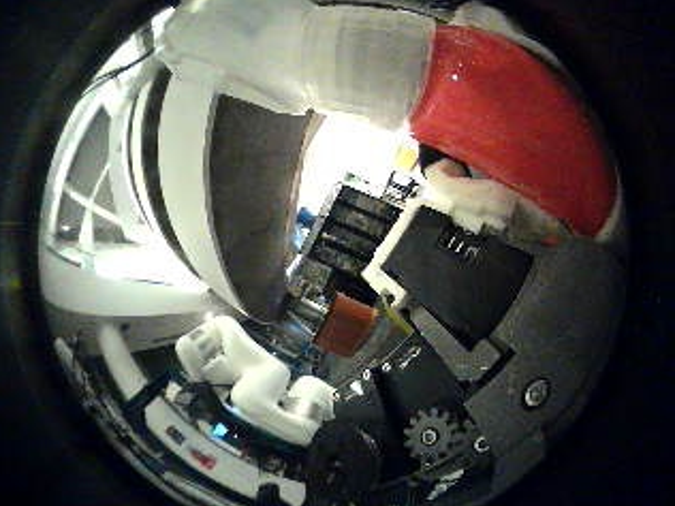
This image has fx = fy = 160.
Identify the one closer to the camera: the surface at (206, 171) or the surface at (297, 150).
(A) the surface at (297, 150)
(B) the surface at (206, 171)
(B)
If I'm looking through this camera, how far away is the surface at (206, 355)?
(A) 0.5 meters
(B) 0.3 meters
(C) 0.1 meters
(D) 1.0 meters
(B)
Which of the surface at (231, 165) and the surface at (300, 293) is at the greater distance from the camera?
(A) the surface at (300, 293)
(B) the surface at (231, 165)
(A)
